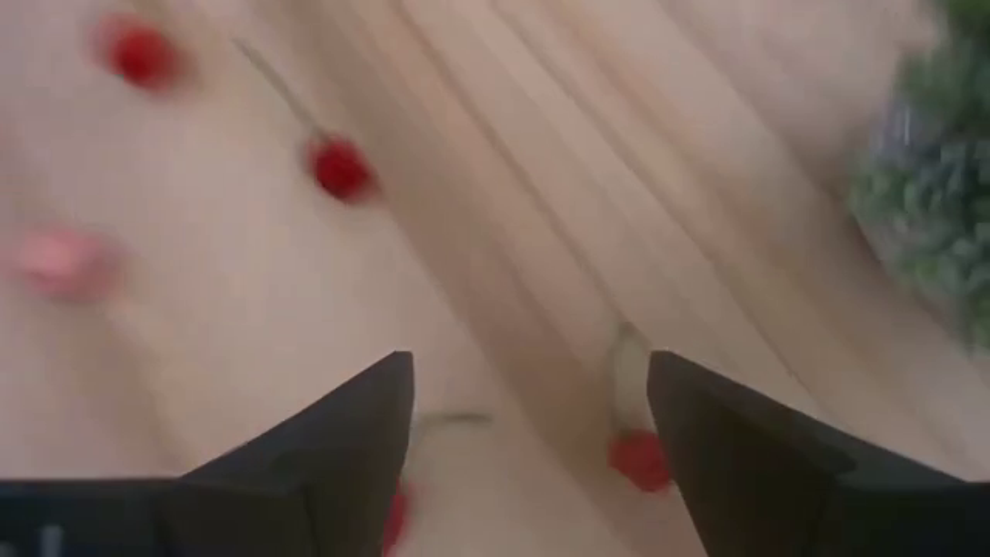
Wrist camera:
[INFO] fingertips to the small red berry at (337,167) (inches): 4.7
